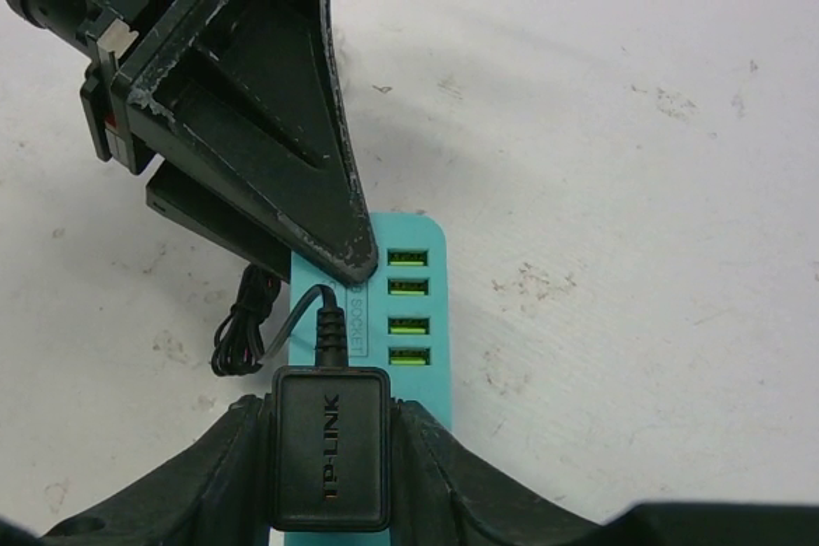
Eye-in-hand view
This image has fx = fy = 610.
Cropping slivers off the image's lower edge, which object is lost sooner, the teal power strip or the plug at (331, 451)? the plug
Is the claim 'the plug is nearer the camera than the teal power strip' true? yes
